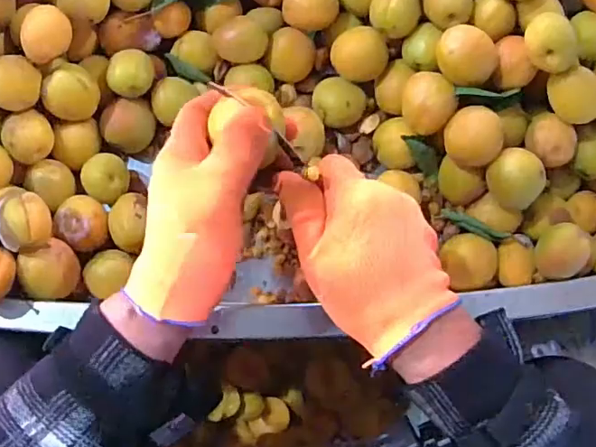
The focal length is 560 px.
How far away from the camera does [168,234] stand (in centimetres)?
30.7

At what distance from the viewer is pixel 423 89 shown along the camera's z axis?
42.3cm

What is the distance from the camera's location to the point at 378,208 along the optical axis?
32.1 cm

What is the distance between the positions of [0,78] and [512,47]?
1.367 ft

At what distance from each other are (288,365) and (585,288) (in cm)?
31.0

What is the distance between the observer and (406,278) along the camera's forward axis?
32.2cm

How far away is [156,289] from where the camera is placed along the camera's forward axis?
11.84 inches

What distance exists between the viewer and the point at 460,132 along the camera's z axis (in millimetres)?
422

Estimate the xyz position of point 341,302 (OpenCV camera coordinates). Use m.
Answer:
(0.025, 0.046, 0.320)

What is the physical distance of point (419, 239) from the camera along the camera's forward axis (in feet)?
1.097

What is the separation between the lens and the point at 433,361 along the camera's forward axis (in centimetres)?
31.7

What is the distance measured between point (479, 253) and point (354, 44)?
205 mm

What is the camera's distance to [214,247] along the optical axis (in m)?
0.307

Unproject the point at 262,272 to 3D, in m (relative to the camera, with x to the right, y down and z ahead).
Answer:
(-0.030, 0.041, 0.470)

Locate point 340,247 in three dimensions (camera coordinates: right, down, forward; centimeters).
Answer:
(2.4, 1.4, 31.4)
